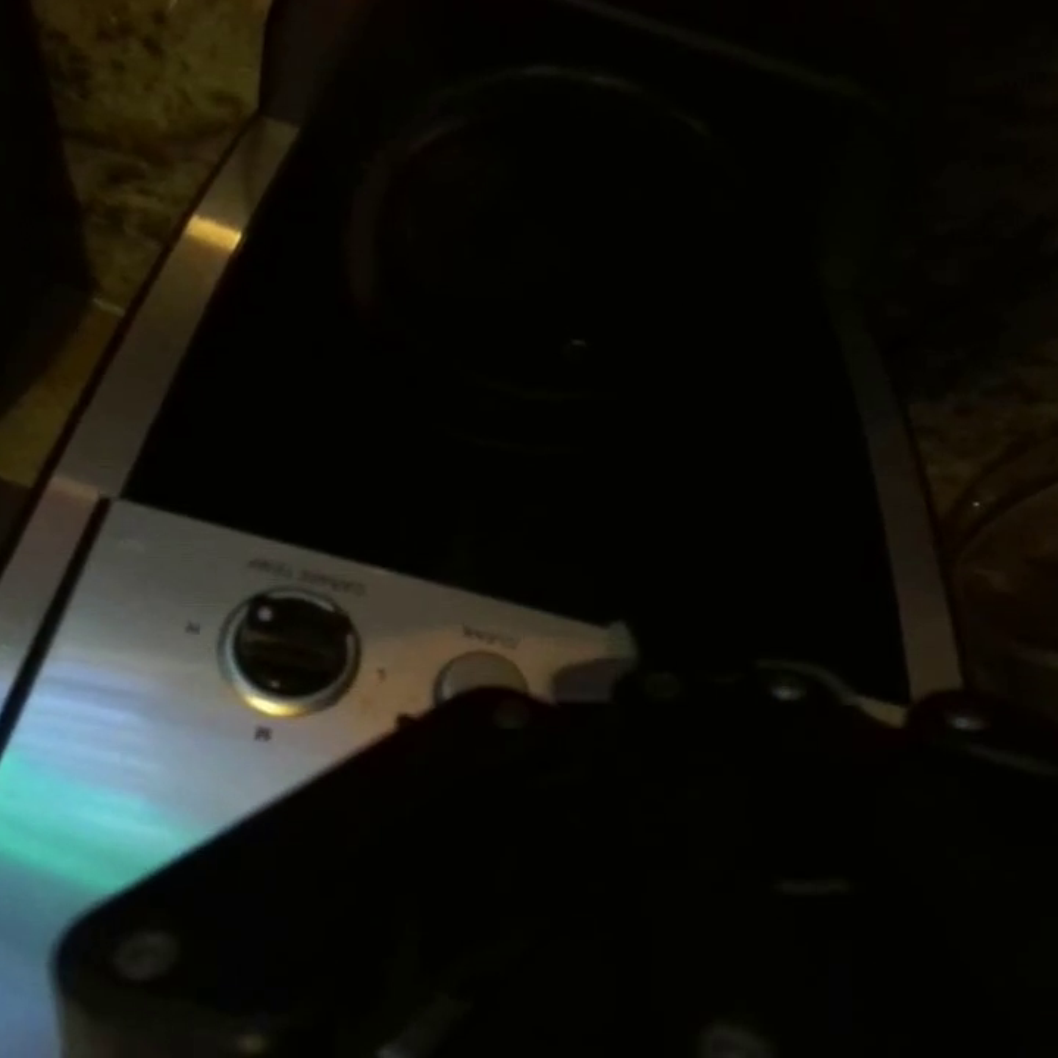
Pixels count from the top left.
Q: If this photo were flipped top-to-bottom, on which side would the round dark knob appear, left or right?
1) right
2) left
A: 2
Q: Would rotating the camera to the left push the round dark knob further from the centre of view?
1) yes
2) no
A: 2
